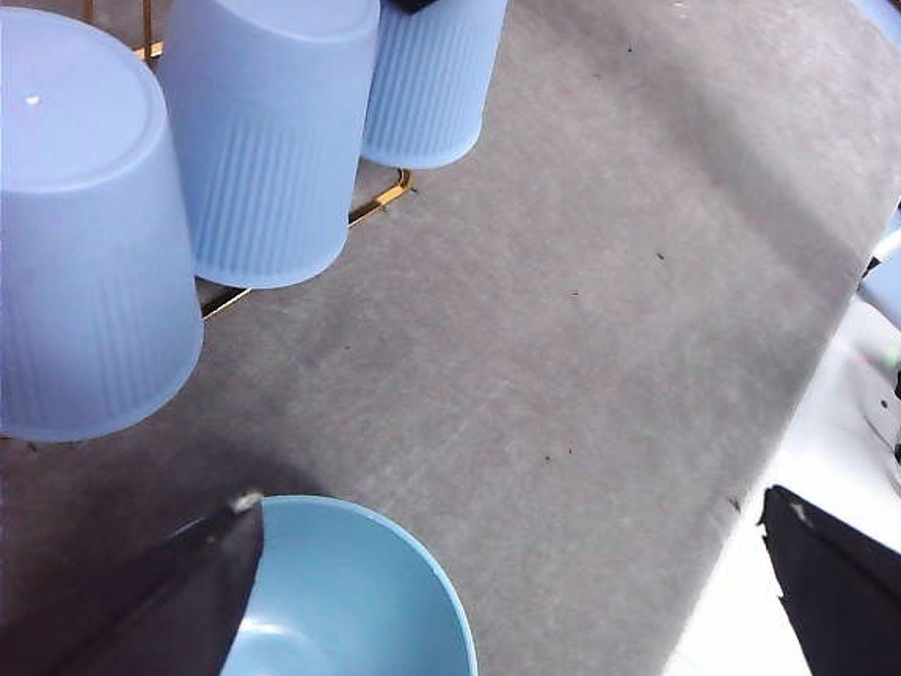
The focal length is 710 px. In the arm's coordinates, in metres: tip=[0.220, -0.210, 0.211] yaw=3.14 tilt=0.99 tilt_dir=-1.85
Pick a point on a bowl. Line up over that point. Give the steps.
Bowl: pixel (339, 621)
Where the gripper would land: (336, 667)
Gap right in the image: about -0.002 m
Gap up in the image: about 0.014 m
Image right, in the arm's axes = (cos(yaw), sin(yaw)) = (cos(3.14), sin(3.14)) = (-1.000, 0.002)
Image up, in the arm's axes = (-sin(yaw), cos(yaw)) = (-0.002, -1.000)
Move = gap right * image right + gap up * image up = -0.002 * (-1.000, 0.002) + 0.014 * (-0.002, -1.000) = (0.002, -0.014) m
Goal = tip + move = (0.220, -0.210) + (0.002, -0.014) = (0.222, -0.224) m
Length of the move = sqrt(0.002^2 + (-0.014)^2) = 0.014 m
Lined up already (within 0.02 m)? 0.014 < 0.02, so yes
